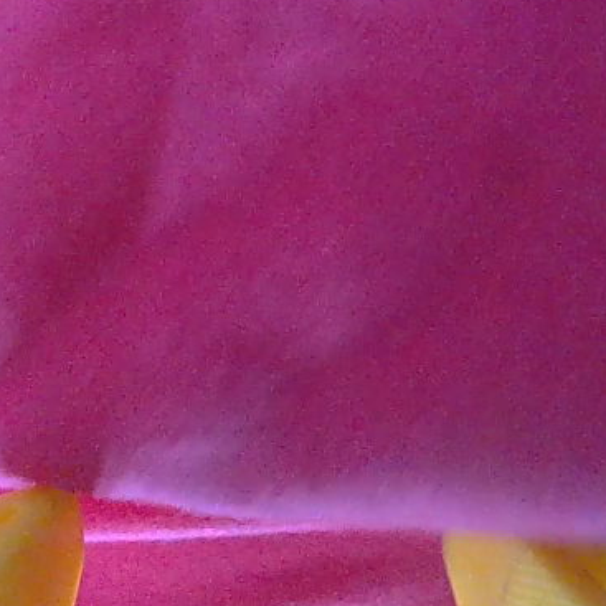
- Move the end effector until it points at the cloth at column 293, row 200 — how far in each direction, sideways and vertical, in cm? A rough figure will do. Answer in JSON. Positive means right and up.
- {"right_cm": 0, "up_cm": 4}
